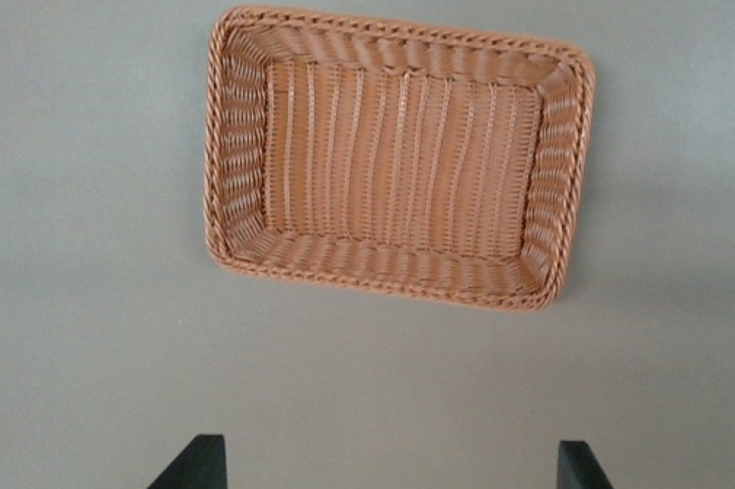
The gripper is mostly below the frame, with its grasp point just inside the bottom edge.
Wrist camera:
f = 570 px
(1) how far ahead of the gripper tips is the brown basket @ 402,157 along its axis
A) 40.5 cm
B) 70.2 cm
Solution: A) 40.5 cm
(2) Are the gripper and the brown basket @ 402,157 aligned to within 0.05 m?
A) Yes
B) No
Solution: B) No
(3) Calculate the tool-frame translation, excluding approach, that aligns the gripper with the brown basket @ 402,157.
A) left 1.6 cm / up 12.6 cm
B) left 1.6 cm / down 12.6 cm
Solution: A) left 1.6 cm / up 12.6 cm
